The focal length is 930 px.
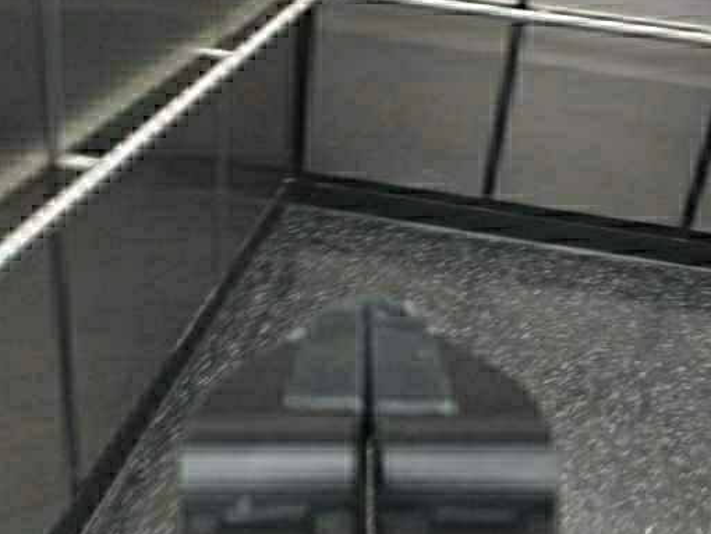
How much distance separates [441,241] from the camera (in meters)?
2.67

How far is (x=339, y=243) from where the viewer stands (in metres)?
2.61

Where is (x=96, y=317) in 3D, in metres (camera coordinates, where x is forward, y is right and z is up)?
(1.513, -0.418, -0.081)

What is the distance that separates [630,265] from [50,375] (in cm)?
178.1

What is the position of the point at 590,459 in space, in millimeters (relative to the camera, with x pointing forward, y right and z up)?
(1906, 487, -400)

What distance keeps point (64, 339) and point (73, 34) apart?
17.66 inches

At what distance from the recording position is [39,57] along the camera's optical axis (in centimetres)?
119.5

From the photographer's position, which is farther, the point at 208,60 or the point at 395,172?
the point at 395,172

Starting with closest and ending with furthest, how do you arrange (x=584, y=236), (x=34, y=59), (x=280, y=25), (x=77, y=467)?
(x=34, y=59)
(x=77, y=467)
(x=280, y=25)
(x=584, y=236)

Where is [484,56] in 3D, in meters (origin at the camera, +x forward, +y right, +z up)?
(2.496, 0.346, 0.565)

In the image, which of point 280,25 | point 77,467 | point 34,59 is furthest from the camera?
point 280,25

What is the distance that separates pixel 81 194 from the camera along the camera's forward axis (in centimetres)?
122.2

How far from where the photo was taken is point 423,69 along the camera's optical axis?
2.54 m

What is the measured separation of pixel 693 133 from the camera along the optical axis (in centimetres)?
249.6

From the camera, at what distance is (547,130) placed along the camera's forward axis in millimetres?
2556

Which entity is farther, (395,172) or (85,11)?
(395,172)

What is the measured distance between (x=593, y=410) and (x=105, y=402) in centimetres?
106.1

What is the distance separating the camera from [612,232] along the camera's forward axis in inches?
104.50

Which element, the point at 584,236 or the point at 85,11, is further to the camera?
the point at 584,236

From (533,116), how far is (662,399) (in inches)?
34.18

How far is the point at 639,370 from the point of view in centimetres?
220.1

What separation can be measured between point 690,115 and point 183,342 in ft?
4.83

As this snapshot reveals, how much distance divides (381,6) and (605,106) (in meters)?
0.66
